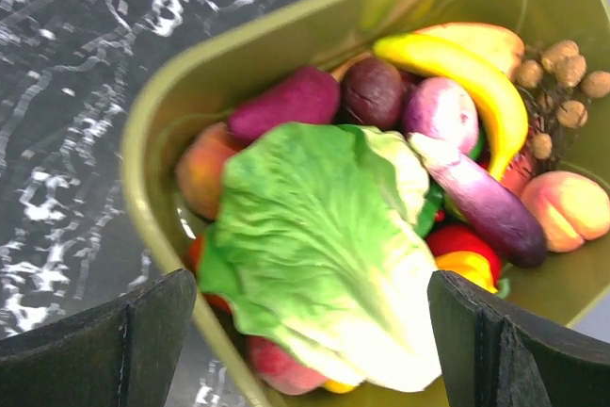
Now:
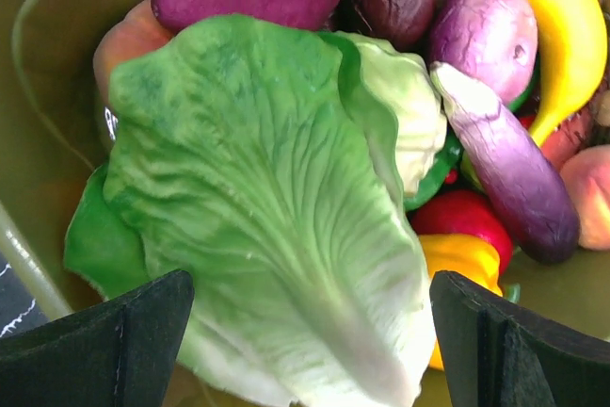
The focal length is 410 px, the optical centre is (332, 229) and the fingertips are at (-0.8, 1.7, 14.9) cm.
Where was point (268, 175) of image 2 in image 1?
[325, 209]
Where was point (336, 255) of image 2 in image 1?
[374, 254]
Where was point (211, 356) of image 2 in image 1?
[298, 349]
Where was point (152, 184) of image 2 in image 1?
[252, 228]
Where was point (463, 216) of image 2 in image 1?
[455, 241]
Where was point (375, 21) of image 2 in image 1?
[363, 115]
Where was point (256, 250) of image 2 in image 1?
[323, 258]
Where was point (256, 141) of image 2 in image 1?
[315, 190]
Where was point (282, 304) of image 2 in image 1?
[344, 293]
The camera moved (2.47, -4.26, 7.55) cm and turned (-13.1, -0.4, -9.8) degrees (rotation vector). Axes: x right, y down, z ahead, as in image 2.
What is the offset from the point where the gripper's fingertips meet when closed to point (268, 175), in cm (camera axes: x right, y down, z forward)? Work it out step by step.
Same point in image 1: (325, 209)
Lens distortion: small
Corrected for the turn = (325, 209) rotated by (13.1, 0.4, 9.8) degrees = (340, 112)
Parallax in x = 340 − 268 = 72 px
Pixels from centre = 340 − 332 = 8 px
Depth = (focal length × move right − pixels from centre × move ahead) / parallax = (410 × 2.47 − 8 × 7.55) / 72 = (1012.7 − 60.4) / 72 = 952.3 / 72 = 13.2 cm
Right of the camera = (x − centre x) × depth / focal length = (268 − 332) × 13.2 / 410 = -2.1 cm
Down from the camera = (y − centre y) × depth / focal length = (175 − 229) × 13.2 / 410 = -1.7 cm
From the fingertips = (right, down, depth) − fingertips = (-2.1, -1.7, 13.2) − (-0.8, 1.7, 14.9) = (-1.3, -3.4, -1.7) cm
If I closed now, would that point be between the fingertips? no
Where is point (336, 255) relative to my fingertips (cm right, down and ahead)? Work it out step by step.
Same point in image 1: (374, 254)
Lens distortion: small
Corrected for the turn = (374, 254) rotated by (13.1, 0.4, 9.8) degrees = (381, 167)
Parallax in y = 167 − 255 = -88 px
Pixels from centre = 167 − 229 = -62 px
Depth = (focal length × move down − pixels from centre × move ahead) / parallax = (410 × (-4.26) − (-62) × 7.55) / (-88) = (-1746.6 − (-468.1)) / (-88) = -1278.5 / (-88) = 14.5 cm
Right of the camera = (x − centre x) × depth / focal length = (336 − 332) × 14.5 / 410 = 0.1 cm
Down from the camera = (y − centre y) × depth / focal length = (255 − 229) × 14.5 / 410 = 0.9 cm
From the fingertips = (right, down, depth) − fingertips = (0.1, 0.9, 14.5) − (-0.8, 1.7, 14.9) = (0.9, -0.8, -0.4) cm
If I closed now, would that point be between the fingertips? yes
